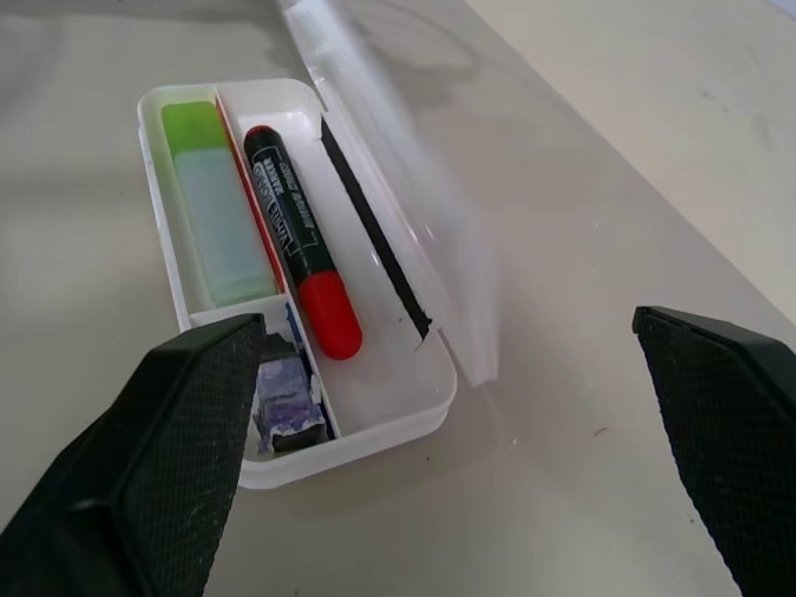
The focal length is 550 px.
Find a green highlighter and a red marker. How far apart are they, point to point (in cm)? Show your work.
Green highlighter: pixel (229, 248), depth: about 22.4 cm
Red marker: pixel (284, 207), depth: about 23.8 cm
Gap in the image plane: about 2.7 cm
Depth gap = 23.8 - 22.4 = 1.4 cm
Total distance = sqrt(gap in the image plane^2 + depth gap^2) = sqrt(2.7^2 + 1.4^2) = 3.0 cm
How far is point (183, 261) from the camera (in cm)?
23.1
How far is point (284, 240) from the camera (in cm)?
23.0
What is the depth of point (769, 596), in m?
0.07
